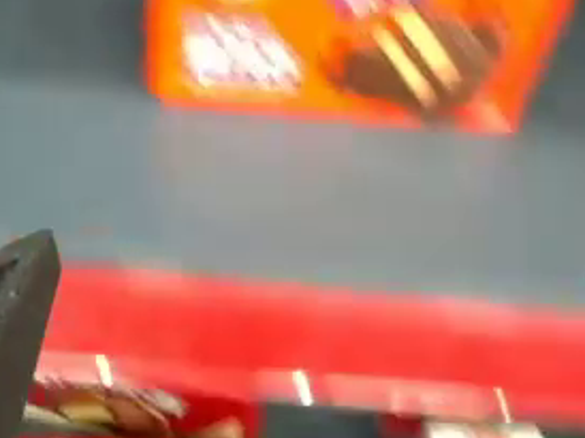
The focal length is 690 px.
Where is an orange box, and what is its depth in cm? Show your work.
Pixel: (366, 7)
Opposite edges: (148, 12), (566, 12)
Span in pixels = 566 - 148 = 418 px
True span: about 18.1 cm
Distance from the camera = focal length * true span / span in pixels = 690 * 18.1 / 418 = 29.9 cm
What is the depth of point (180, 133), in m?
0.31
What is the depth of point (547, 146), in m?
0.34
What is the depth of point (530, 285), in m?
0.28
